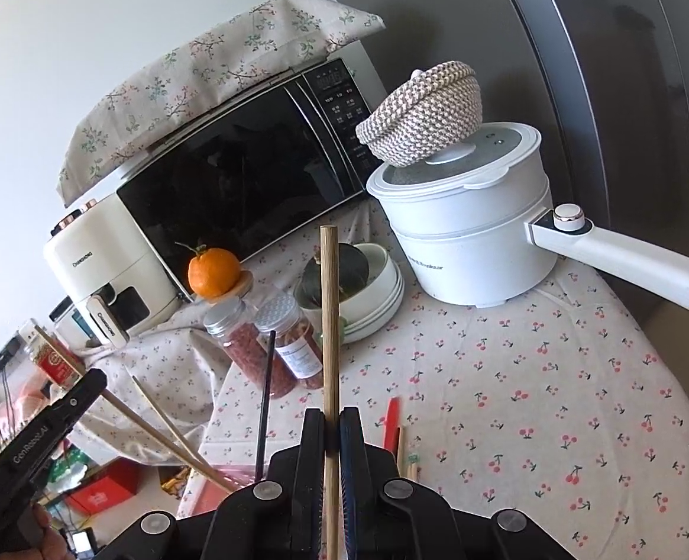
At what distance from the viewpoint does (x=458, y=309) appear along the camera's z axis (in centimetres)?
46.6

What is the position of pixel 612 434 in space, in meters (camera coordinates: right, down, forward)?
(0.237, 0.125, 0.234)

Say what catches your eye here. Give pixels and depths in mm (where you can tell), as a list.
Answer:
- red utensil (392, 424): 363 mm
- bamboo chopstick (329, 324)
- holder (225, 478): 279 mm
- tabletop (567, 412): 277 mm

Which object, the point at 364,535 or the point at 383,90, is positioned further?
the point at 383,90

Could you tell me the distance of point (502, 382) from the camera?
13.56 inches

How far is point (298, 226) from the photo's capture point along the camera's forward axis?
25.26 inches

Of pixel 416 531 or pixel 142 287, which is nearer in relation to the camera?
pixel 416 531

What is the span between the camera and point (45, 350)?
61.2cm

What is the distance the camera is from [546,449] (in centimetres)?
26.1

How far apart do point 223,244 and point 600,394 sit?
1.942 ft

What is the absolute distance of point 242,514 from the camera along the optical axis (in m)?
0.064

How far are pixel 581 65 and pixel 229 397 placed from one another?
0.696 metres

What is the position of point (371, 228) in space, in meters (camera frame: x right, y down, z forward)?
(0.052, -0.101, 0.715)

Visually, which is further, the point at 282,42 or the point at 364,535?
the point at 282,42

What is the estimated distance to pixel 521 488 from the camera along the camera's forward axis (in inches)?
9.54

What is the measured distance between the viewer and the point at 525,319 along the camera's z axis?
1.302 feet

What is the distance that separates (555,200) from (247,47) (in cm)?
55.4

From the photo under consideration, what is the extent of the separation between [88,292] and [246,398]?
41.4cm
